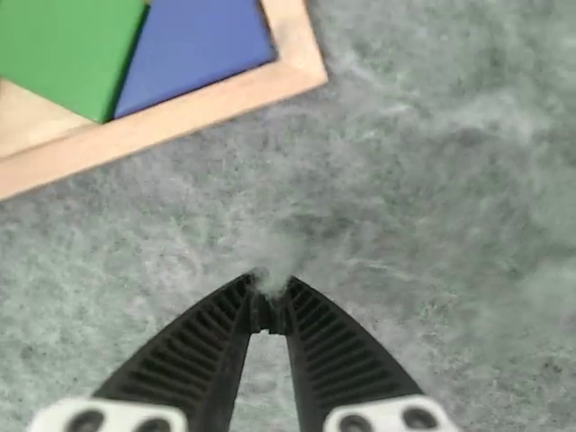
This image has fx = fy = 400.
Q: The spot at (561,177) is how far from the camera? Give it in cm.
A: 13 centimeters.
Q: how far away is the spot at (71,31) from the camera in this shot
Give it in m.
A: 0.11 meters.
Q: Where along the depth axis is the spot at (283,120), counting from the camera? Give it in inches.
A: 5 inches.
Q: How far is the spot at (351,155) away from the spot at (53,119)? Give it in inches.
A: 4 inches.
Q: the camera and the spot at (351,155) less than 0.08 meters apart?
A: No.
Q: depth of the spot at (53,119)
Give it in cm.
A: 12 centimeters.
